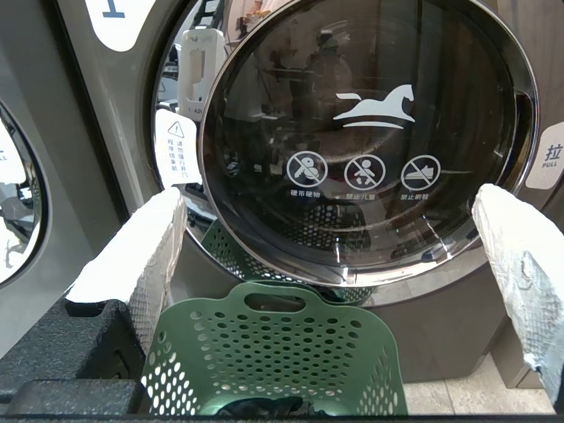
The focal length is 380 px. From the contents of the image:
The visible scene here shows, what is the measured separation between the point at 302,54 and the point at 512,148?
29.2cm

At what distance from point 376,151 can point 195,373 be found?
52.9cm

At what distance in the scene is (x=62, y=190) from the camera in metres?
0.55

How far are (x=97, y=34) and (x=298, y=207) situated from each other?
30.2 centimetres

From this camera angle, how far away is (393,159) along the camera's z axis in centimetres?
48.0

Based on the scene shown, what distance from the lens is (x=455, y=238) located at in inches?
21.69

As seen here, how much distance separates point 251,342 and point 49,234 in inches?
14.61

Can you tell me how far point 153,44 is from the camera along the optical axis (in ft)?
1.32

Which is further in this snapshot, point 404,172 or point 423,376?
point 423,376

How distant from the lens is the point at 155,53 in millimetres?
407

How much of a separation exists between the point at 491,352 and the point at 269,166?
0.69 meters

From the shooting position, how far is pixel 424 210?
52.7 centimetres

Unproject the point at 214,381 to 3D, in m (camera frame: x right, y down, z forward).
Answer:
(-0.133, 0.334, 0.762)

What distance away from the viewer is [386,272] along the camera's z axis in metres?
0.58

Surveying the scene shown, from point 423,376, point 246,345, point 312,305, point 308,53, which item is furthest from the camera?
point 423,376

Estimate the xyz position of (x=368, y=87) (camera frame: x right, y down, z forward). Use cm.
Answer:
(9.7, -14.0, 42.9)

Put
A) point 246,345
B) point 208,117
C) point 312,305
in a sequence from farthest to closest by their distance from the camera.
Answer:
point 246,345 → point 312,305 → point 208,117

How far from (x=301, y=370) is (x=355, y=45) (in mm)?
583

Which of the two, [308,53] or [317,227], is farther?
[317,227]

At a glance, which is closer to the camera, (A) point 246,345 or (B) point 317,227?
(B) point 317,227

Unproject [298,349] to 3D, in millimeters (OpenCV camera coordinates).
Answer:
(30, 251, 698)

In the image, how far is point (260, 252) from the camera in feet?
1.85

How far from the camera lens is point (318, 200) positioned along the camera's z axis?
0.52 meters
